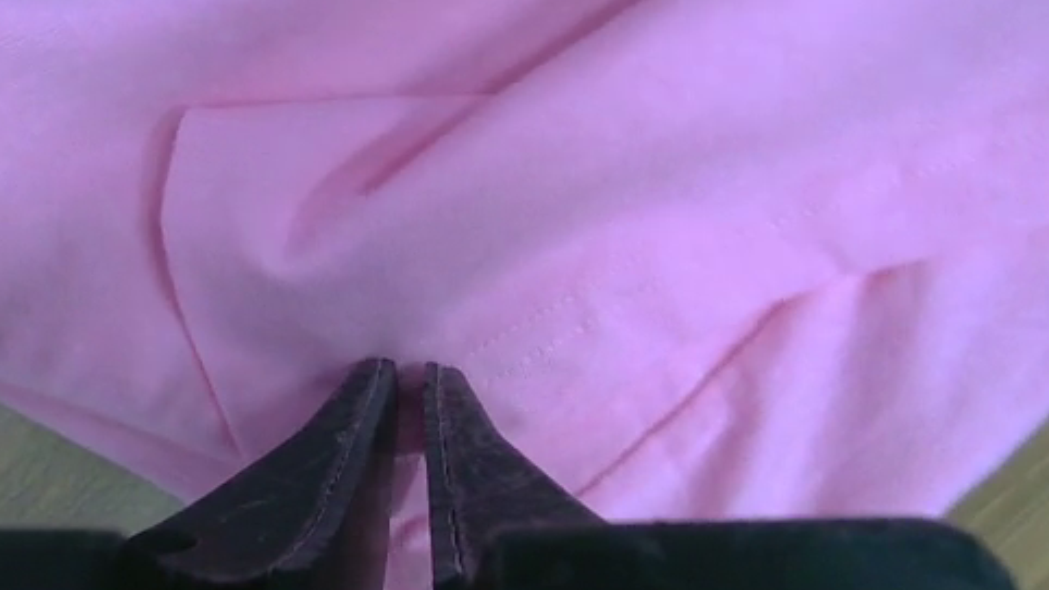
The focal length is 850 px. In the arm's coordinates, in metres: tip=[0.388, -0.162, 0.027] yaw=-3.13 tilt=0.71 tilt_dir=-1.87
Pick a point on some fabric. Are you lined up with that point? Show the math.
Fabric: at (675, 94)
Where the gripper would land if it went straight down: (408, 379)
Gap right in the image ≈ 0.045 m
Gap up in the image ≈ 0.048 m
Image right, in the arm's axes = (cos(yaw), sin(yaw)) = (cos(-3.13), sin(-3.13)) = (-1.000, -0.012)
Image up, in the arm's axes = (-sin(yaw), cos(yaw)) = (0.012, -1.000)
Move = gap right · image right + gap up · image up = 0.045 · (-1.000, -0.012) + 0.048 · (0.012, -1.000) = (-0.044, -0.049) m
New position = tip + move = (0.388, -0.162) + (-0.044, -0.049) = (0.344, -0.211) m
Distance to move = √((-0.044)² + (-0.049)²) = 0.066 m
Lined up (within 0.02 m)? 0.066 ≥ 0.02, so no
